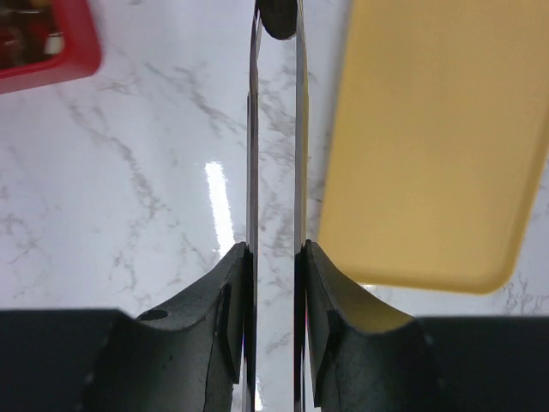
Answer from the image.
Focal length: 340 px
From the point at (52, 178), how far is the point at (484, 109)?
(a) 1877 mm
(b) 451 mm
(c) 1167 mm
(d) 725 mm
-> (b)
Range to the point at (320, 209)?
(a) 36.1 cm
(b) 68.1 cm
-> (a)
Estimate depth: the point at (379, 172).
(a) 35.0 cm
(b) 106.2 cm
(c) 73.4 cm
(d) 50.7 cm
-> (a)
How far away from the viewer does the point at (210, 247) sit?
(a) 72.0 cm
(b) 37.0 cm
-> (b)
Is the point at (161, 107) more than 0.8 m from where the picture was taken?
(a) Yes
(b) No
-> (b)
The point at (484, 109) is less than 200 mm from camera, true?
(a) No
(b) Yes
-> (a)
